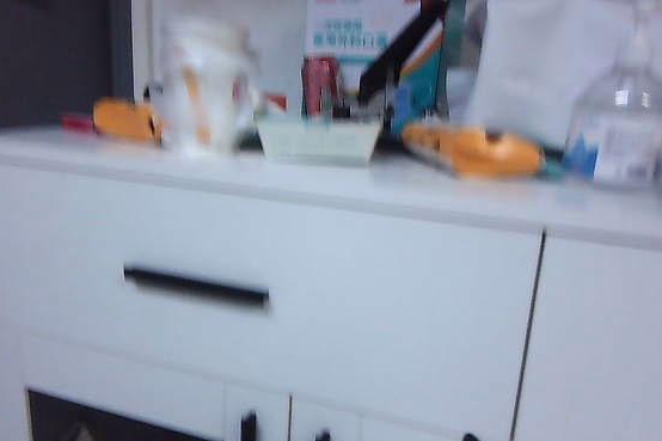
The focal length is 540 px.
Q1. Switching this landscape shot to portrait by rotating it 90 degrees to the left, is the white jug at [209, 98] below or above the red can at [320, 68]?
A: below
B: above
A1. A

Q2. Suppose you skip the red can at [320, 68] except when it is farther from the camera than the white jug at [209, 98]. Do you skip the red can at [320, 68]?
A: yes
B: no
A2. B

